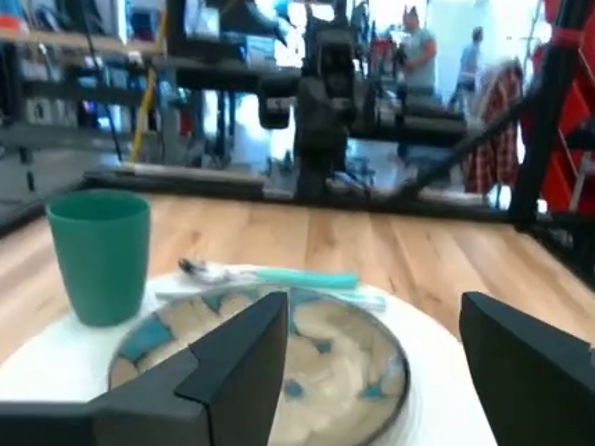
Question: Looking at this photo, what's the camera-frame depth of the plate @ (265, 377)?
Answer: 85 mm or so.

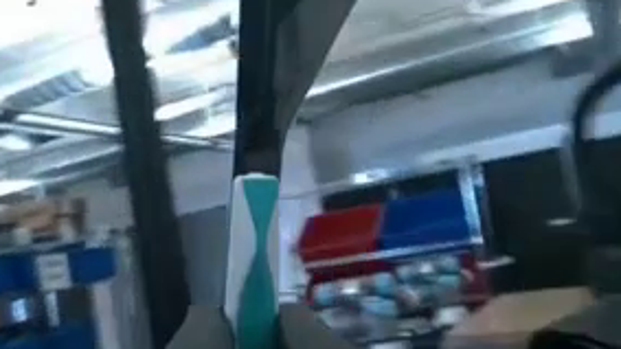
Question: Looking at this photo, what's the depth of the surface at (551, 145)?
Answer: 4644 mm or so.

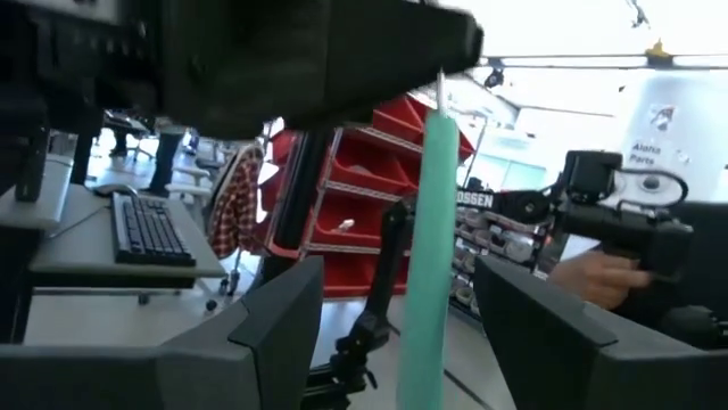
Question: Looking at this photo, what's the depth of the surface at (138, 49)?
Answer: 109 mm or so.

